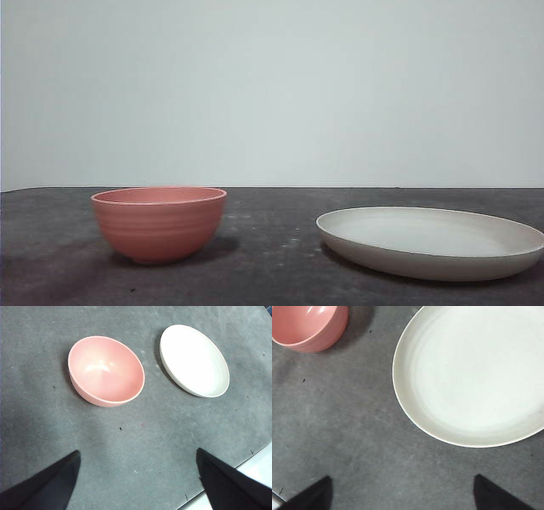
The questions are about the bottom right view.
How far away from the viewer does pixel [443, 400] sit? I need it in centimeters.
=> 32.9 centimeters
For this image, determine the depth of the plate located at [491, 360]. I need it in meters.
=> 0.325 meters
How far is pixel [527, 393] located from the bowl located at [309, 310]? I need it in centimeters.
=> 35.9 centimeters
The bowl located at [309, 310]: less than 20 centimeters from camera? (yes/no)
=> No
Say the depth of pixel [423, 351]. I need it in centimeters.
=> 35.7 centimeters
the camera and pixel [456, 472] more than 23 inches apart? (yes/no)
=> No
